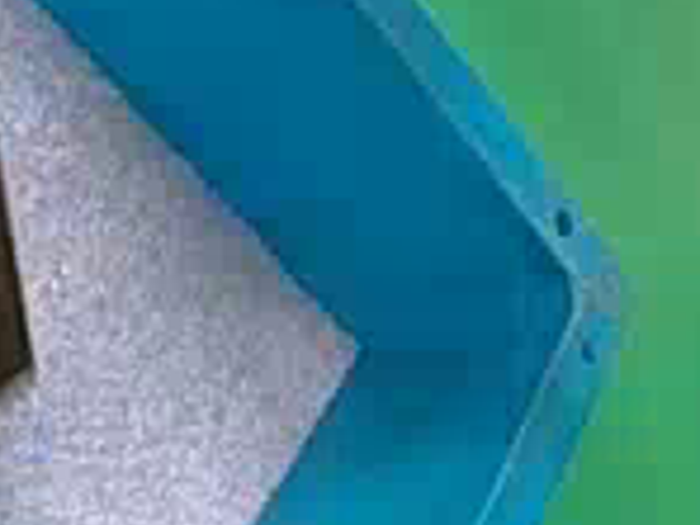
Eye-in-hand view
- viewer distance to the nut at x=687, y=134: not in this picture
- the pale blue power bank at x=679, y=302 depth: can't see any pale blue power bank
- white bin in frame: no
